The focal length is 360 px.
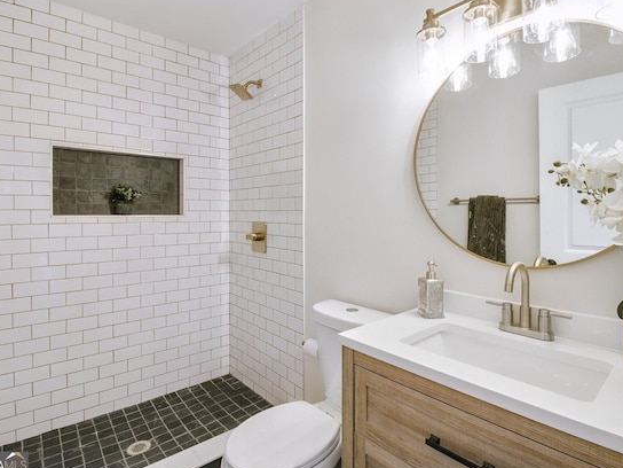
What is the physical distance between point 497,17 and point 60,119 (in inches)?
90.2

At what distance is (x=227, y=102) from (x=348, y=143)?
1.39m

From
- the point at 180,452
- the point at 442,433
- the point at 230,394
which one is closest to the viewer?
the point at 442,433

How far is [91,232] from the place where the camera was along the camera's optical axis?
224cm

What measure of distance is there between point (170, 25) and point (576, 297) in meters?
2.60

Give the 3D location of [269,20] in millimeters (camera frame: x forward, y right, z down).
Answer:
(2236, -258, -1332)

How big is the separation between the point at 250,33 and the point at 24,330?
2254 mm

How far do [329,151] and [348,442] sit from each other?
53.0 inches

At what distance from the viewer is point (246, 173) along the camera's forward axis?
101 inches

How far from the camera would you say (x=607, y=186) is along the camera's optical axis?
3.07 feet

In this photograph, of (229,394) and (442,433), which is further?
(229,394)

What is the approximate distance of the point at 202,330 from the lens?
2673mm

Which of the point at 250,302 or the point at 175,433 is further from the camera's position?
the point at 250,302

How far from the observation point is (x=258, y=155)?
244cm

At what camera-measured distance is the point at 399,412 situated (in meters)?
0.98

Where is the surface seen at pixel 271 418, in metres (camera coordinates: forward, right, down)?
(1.45, -0.16, 0.73)

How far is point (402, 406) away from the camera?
972 millimetres

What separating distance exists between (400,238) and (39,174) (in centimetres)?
202

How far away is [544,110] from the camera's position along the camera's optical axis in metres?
1.13

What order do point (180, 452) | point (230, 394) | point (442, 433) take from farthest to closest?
point (230, 394)
point (180, 452)
point (442, 433)

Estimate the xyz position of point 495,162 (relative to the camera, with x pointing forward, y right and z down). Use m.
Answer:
(1.26, 0.66, -0.26)

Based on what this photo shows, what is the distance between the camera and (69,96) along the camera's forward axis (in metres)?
2.15

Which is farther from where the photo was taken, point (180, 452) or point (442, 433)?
point (180, 452)
